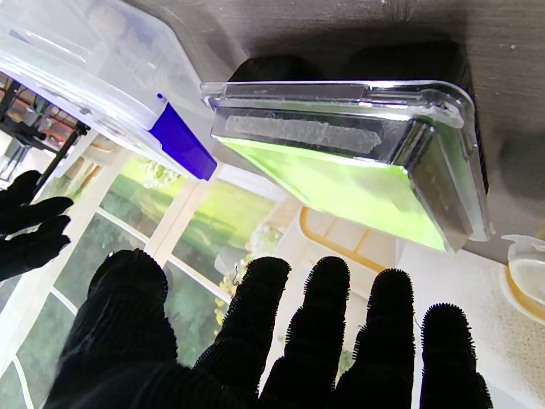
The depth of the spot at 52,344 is 67 centimeters.
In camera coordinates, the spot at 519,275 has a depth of 16 centimeters.
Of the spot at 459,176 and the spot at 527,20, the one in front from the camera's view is the spot at 527,20.
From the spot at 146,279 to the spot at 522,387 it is 41 centimeters.
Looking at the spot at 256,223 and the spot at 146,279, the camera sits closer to the spot at 146,279.
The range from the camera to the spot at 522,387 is 30 centimeters.
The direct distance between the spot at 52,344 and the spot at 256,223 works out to 53 centimeters.
